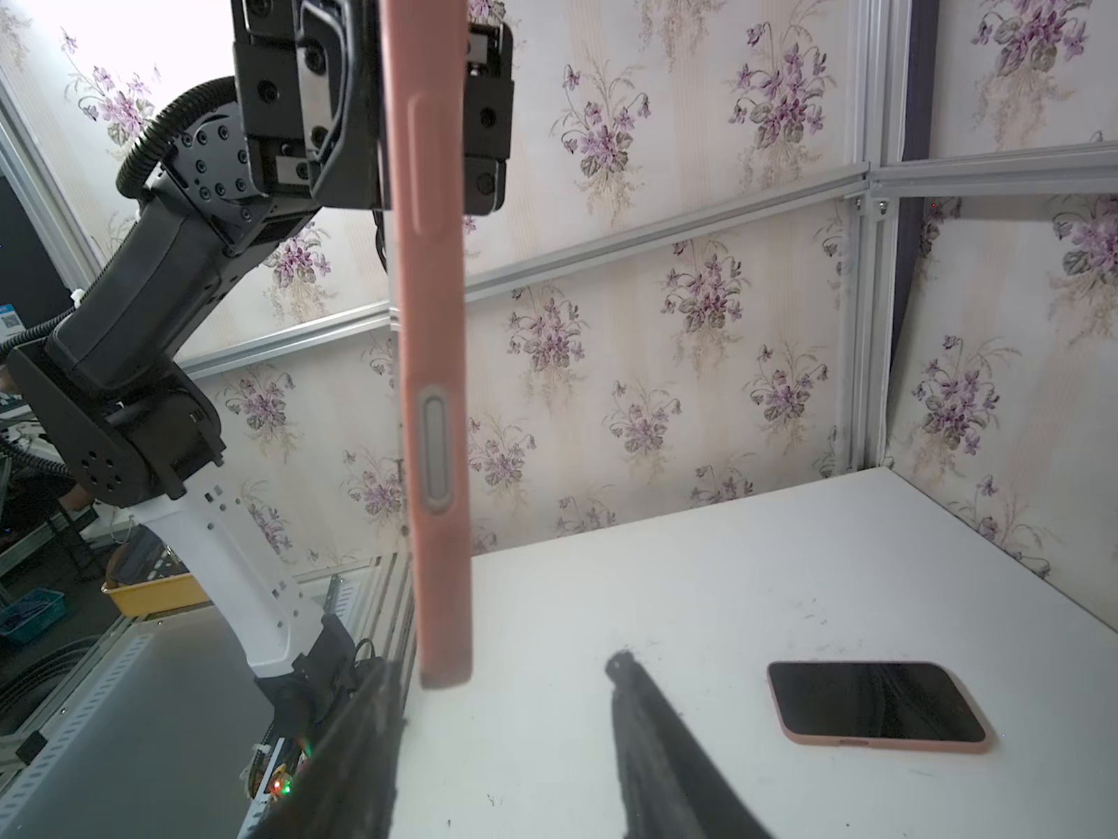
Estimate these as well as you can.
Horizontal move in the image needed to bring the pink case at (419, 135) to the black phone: right.
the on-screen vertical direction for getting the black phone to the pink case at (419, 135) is up
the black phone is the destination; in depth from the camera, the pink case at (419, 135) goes farther
